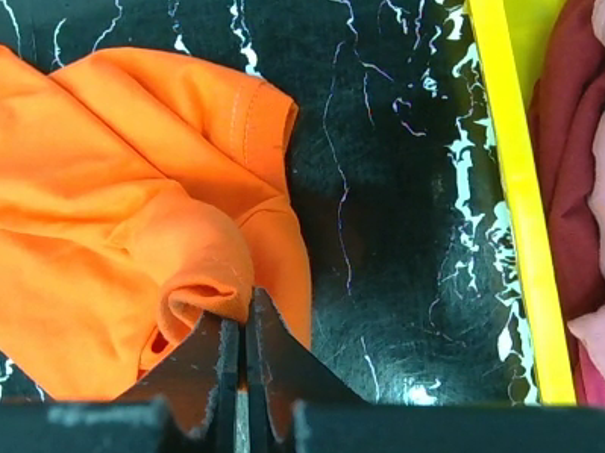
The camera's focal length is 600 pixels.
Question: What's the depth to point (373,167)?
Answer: Around 30.9 centimeters

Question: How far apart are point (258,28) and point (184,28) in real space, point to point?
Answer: Around 4.2 centimeters

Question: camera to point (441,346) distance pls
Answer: Around 31.0 centimeters

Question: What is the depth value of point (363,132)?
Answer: Around 30.9 centimeters

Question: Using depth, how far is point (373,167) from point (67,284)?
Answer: Around 18.4 centimeters

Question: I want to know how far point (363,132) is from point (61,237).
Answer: Around 17.1 centimeters

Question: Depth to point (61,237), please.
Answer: Around 31.4 centimeters

